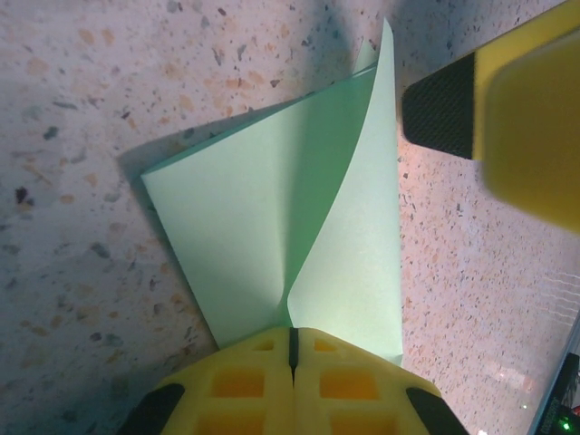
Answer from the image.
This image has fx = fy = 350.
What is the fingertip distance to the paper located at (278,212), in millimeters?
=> 37
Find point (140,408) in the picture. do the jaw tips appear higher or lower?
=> higher
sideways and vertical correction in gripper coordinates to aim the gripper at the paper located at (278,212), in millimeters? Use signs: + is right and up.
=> (-4, 35)
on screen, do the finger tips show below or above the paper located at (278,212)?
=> below
